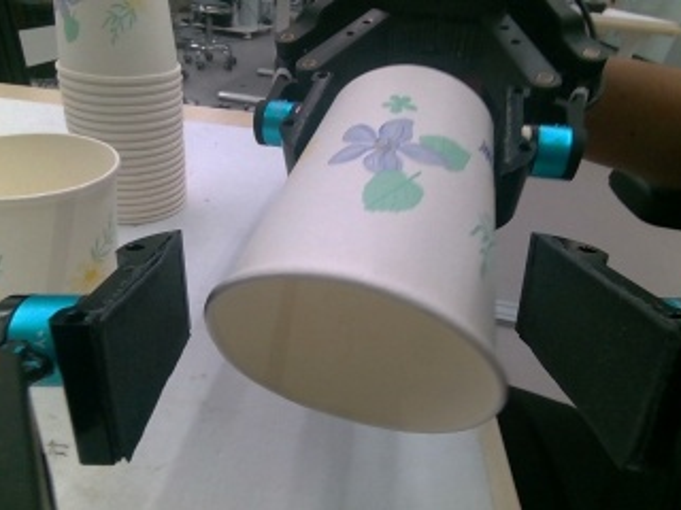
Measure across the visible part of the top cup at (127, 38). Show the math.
Actual size ≈ 6.2 cm
Endpoints: (58, 38), (173, 38)
Size in pixels = 173 − 58 = 115 px
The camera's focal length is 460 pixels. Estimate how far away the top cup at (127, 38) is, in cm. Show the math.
Depth = focal length × actual size / size in pixels = 460 × 6.2 / 115 = 24.8 cm
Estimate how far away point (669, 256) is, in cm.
141.5
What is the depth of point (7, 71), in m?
1.183
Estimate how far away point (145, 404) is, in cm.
8.3
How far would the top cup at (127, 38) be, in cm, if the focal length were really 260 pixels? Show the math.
Depth = focal length × actual size / size in pixels = 260 × 6.2 / 115 = 14.0 cm
